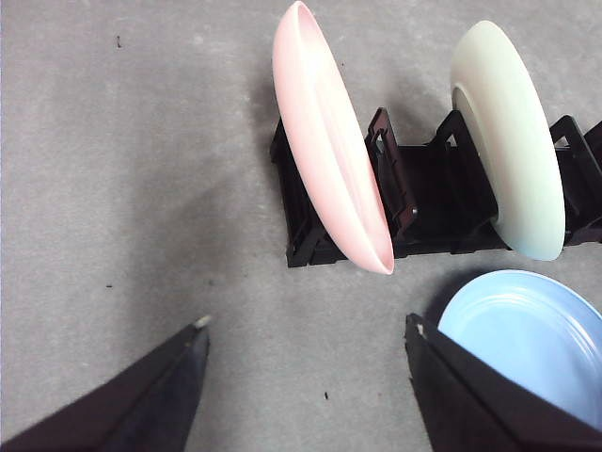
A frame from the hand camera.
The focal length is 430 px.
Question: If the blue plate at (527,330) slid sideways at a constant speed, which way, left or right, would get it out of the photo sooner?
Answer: Right

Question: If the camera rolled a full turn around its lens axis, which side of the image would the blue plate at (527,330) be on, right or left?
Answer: Right

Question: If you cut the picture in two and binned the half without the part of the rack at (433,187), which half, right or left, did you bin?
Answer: Left

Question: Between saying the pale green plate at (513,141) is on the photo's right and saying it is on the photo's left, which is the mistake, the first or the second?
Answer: The second

